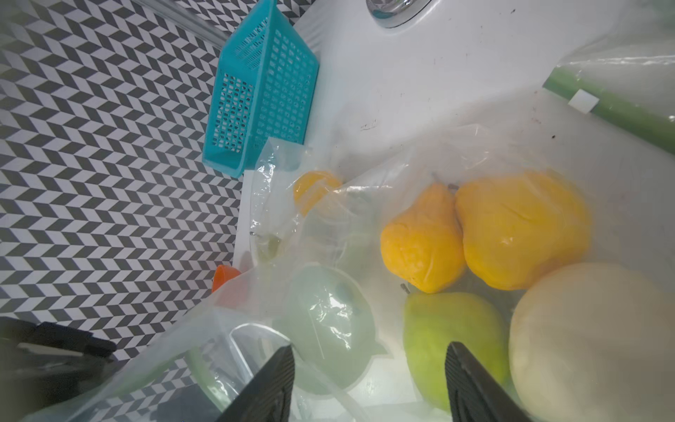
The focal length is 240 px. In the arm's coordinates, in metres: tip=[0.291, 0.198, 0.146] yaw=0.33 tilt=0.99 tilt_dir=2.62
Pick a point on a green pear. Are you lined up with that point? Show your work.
Green pear: at (449, 329)
Going straight down, the gripper lands at: (444, 325)
Gap right in the picture ≈ 0.002 m
Gap up in the picture ≈ -0.002 m
Picture right, in the arm's axes = (cos(yaw), sin(yaw)) = (cos(0.33), sin(0.33)) = (0.946, 0.324)
Picture up, in the arm's axes = (-sin(yaw), cos(yaw)) = (-0.324, 0.946)
Move = gap right · picture right + gap up · picture up = 0.002 · (0.946, 0.324) + (-0.002) · (-0.324, 0.946) = (0.003, -0.001) m
Target = tip + move = (0.291, 0.198) + (0.003, -0.001) = (0.294, 0.197) m
Length of the move = √(0.003² + (-0.001)²) = 0.003 m
Lined up (within 0.02 m)? 0.003 < 0.02, so yes
